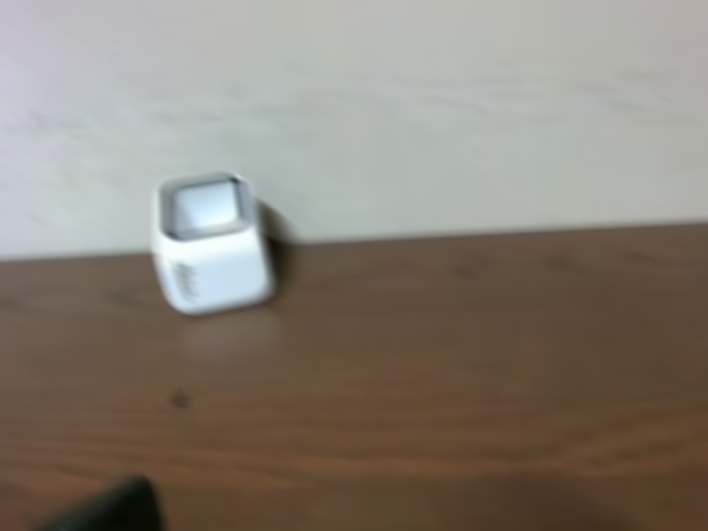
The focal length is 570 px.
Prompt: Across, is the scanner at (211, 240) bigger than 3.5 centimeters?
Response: Yep

